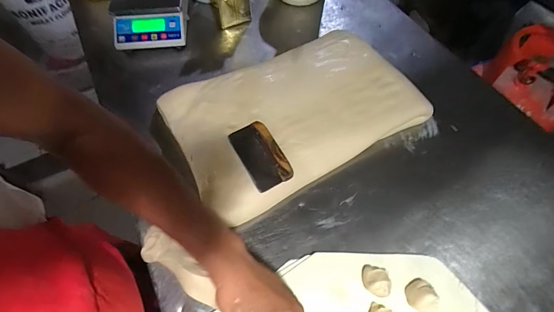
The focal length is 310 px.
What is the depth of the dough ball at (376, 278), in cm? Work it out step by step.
Endpoints: (376, 266), (376, 296)
Physical size ≈ 4.7 cm
Apparent size = 296 - 266 = 30 px
Distance from the camera = focal length × physical size / apparent size = 310 × 4.7 / 30 = 48.6 cm
